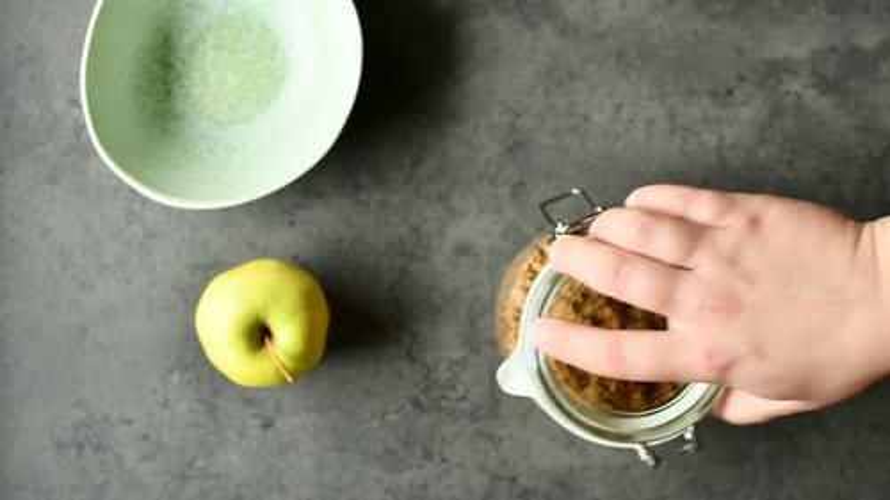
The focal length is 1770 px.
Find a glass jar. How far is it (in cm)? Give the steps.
Position in the image: (574, 385)
Endpoints: (517, 257), (655, 463)
Size in the image = √((655 - 517)² + (463 - 257)²) = 248 px
True size ≈ 11.6 cm
Depth = focal length × true size / size in the image = 1770 × 11.6 / 248 = 82.8 cm
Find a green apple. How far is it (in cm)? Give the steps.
Position in the image: (262, 322)
Endpoints: (196, 330), (328, 315)
Size in the image = √((328 - 196)² + (330 - 315)²) = 133 px
True size ≈ 6.7 cm
Depth = focal length × true size / size in the image = 1770 × 6.7 / 133 = 89.2 cm
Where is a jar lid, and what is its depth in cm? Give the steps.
Position in the image: (588, 415)
Endpoints: (517, 344), (696, 449)
Size in the image = √((696 - 517)² + (449 - 344)²) = 208 px
True size ≈ 9.7 cm
Depth = focal length × true size / size in the image = 1770 × 9.7 / 208 = 82.5 cm
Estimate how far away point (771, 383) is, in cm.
79.0
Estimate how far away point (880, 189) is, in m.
0.925
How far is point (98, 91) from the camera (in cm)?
90.4
